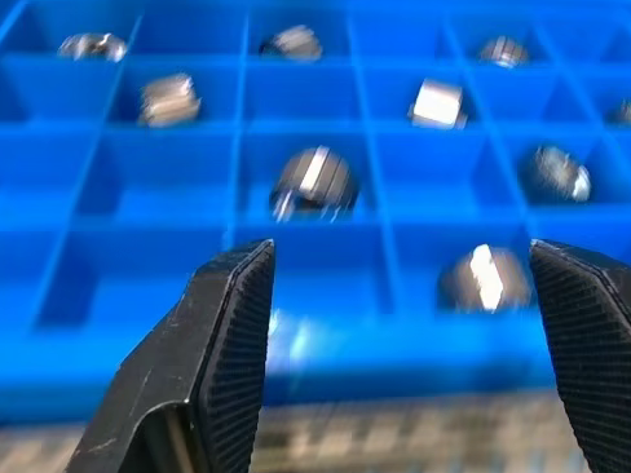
- Give the depth of pixel <110, 110> relative to the camera. Round it.
- around 20 cm
- Give the depth of pixel <48, 278> relative to the camera. Round it.
- around 16 cm
- Give the depth of pixel <546, 244> relative to the camera. Round it.
- around 10 cm
- Give the depth of pixel <88, 243> relative to the camera. Round it.
- around 17 cm
- Give the depth of pixel <464, 463> relative to the camera. Round it.
- around 16 cm
- Give the depth of pixel <201, 318> relative to the camera. Round it.
- around 7 cm
- Guess how far pixel <537, 140> is from the lens. Round it.
- around 21 cm
